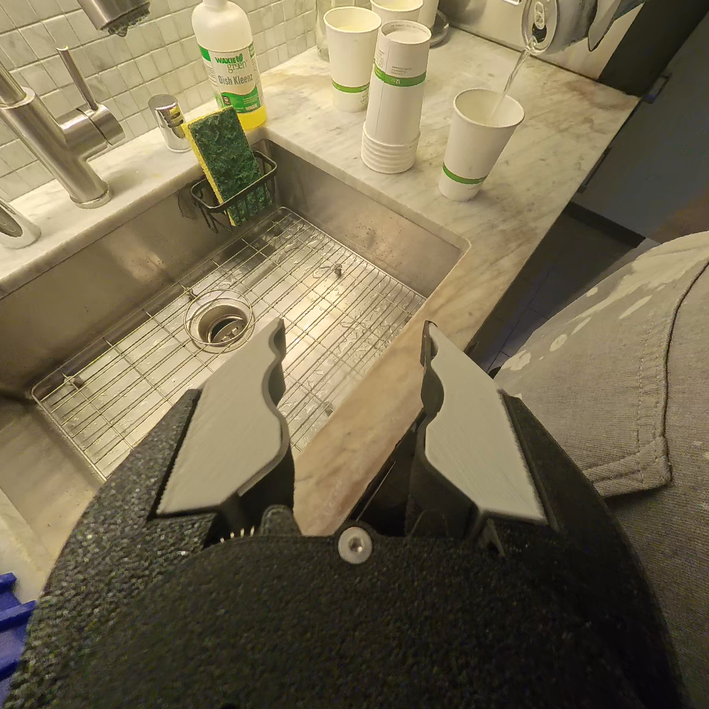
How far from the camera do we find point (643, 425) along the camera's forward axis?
0.132 m

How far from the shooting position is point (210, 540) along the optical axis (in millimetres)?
56

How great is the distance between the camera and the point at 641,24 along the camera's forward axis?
55.0cm

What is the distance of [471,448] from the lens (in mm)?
74

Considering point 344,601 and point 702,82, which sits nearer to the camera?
point 344,601

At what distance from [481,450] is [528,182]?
1.884ft

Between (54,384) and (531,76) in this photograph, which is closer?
(54,384)

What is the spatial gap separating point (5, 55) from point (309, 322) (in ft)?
1.582

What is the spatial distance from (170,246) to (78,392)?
0.279 m

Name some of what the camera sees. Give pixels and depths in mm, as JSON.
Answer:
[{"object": "marble counter", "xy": [544, 161], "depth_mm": 514}, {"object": "sponge", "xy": [226, 165], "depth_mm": 485}, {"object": "steel sink", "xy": [115, 237], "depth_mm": 440}, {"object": "cup", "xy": [479, 146], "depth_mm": 382}, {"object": "dish soap bottle", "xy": [230, 65], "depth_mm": 432}, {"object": "faucet", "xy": [50, 138], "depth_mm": 349}]

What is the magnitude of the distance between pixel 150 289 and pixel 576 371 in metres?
0.634

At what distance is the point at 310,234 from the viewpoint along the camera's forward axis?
2.120 ft

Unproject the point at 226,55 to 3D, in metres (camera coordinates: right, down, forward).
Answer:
(-0.182, -0.425, 0.423)

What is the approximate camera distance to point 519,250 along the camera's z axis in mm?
424

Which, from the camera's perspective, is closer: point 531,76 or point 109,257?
point 109,257

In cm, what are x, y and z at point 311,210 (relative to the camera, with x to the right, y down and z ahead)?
(-8.9, -29.8, 61.5)

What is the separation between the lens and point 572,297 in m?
1.482

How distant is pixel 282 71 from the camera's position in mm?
597
